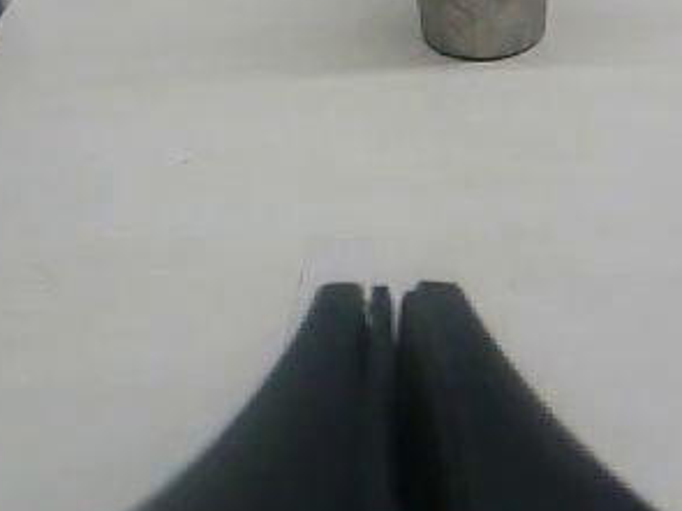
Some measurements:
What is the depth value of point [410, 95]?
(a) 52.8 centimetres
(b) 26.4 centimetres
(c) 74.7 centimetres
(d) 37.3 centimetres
a
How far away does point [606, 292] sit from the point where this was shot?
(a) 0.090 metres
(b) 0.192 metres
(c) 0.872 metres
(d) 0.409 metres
d
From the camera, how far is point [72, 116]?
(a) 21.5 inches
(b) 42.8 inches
a
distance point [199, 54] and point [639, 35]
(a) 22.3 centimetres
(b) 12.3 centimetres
a
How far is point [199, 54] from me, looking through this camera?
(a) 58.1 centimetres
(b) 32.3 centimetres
a
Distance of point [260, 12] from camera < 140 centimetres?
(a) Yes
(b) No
a
